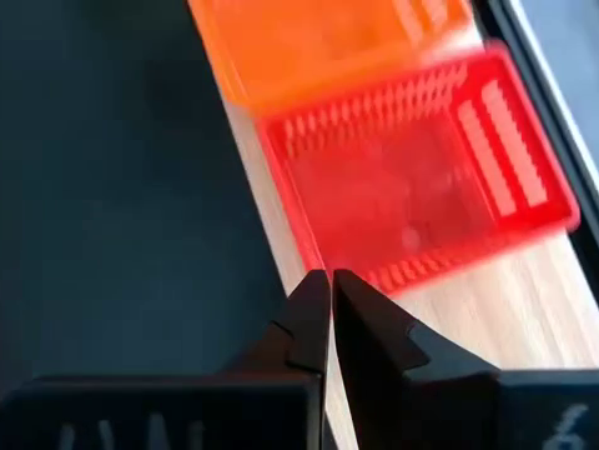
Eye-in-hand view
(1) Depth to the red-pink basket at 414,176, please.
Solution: about 27.6 cm
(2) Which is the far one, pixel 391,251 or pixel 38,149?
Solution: pixel 38,149
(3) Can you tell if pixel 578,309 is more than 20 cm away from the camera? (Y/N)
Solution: Y
